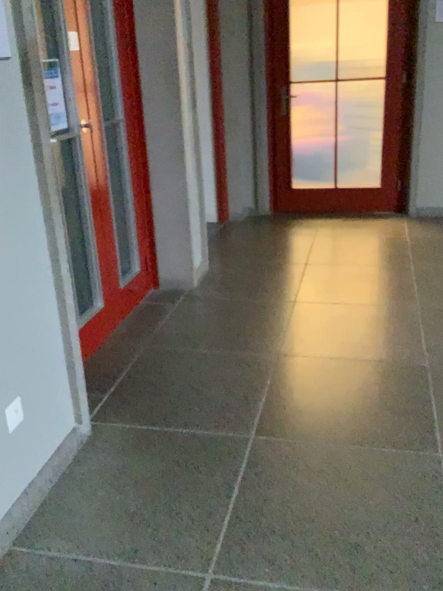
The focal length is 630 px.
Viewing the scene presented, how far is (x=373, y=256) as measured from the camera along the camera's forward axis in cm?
432

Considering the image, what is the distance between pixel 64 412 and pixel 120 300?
1.17m

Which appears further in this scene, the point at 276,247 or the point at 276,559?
the point at 276,247

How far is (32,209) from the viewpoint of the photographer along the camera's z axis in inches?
82.2

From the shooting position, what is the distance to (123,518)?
205 centimetres

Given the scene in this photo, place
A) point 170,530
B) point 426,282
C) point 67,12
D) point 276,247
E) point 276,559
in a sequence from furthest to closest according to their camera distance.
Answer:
point 276,247 → point 426,282 → point 67,12 → point 170,530 → point 276,559

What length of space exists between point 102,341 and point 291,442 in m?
1.27

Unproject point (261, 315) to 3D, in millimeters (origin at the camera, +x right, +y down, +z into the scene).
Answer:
(222, 110, 3485)

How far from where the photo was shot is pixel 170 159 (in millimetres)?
3684

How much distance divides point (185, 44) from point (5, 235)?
2145 millimetres

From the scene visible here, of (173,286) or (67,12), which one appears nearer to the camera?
(67,12)

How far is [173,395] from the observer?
276 centimetres

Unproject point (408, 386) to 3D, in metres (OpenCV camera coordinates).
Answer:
(0.80, 0.39, 2.71)

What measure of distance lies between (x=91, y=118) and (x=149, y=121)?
0.57 meters

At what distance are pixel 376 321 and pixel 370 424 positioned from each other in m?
0.97

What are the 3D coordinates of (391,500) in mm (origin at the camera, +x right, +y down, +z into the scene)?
(553, 668, 2075)

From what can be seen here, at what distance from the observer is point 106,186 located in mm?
3318

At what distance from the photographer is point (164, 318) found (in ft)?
11.6

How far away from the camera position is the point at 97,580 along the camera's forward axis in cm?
183

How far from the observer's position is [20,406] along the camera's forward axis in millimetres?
2062

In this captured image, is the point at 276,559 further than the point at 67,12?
No

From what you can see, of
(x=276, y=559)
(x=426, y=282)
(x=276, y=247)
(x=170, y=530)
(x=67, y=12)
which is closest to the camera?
(x=276, y=559)

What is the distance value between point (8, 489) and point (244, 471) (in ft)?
2.57
